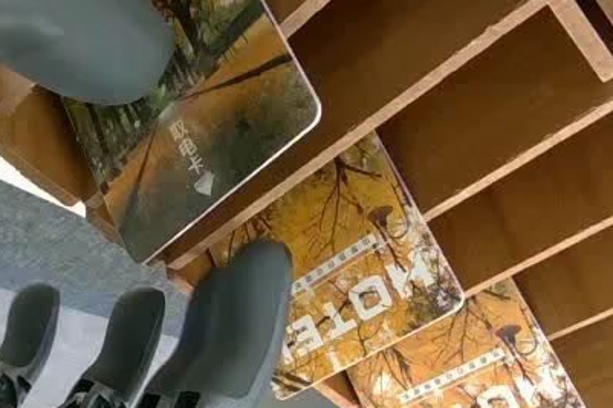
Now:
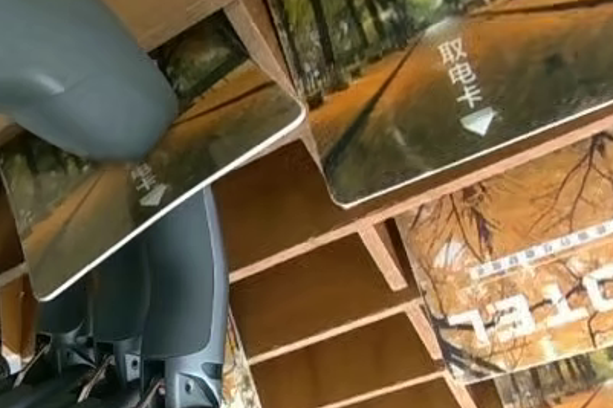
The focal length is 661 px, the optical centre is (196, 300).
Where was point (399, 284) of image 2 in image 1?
[611, 71]
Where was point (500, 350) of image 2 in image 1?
out of view
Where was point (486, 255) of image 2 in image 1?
out of view
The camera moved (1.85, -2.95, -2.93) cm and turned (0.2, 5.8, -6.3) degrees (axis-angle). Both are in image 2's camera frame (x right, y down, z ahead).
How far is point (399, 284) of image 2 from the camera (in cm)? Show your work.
In image 1: (611, 71)
Lens distortion: small
Without the rotation = (611, 71) rotated by (-0.2, -5.8, 6.3) degrees = (543, 127)
Disparity in y = 127 - 284 = -157 px
Pixels from centre = 127 - 300 = -173 px
Depth = (focal length * move down - pixels from centre * move ahead) / disparity = (661 * (-2.95) - (-173) * (-2.93)) / (-157) = (-1949.95 - 506.89) / (-157) = -2456.84 / (-157) = 15.6 cm
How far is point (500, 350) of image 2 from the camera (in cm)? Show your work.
In image 1: out of view, so can't triangulate
Depth by eye ~ 14.0 cm
